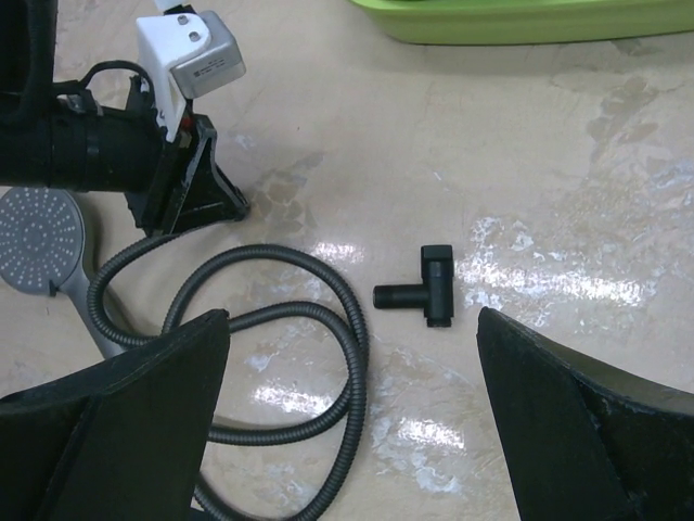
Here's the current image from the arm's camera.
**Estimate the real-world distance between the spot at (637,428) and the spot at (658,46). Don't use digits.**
thirty-eight centimetres

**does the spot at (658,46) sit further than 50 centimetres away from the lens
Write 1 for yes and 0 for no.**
0

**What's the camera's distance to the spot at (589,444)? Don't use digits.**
eight centimetres

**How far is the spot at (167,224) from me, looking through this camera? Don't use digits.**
thirty-two centimetres

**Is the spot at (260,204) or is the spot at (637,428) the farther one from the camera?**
the spot at (260,204)

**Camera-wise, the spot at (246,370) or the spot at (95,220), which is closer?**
the spot at (246,370)

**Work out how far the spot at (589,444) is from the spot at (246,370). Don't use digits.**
thirty-four centimetres

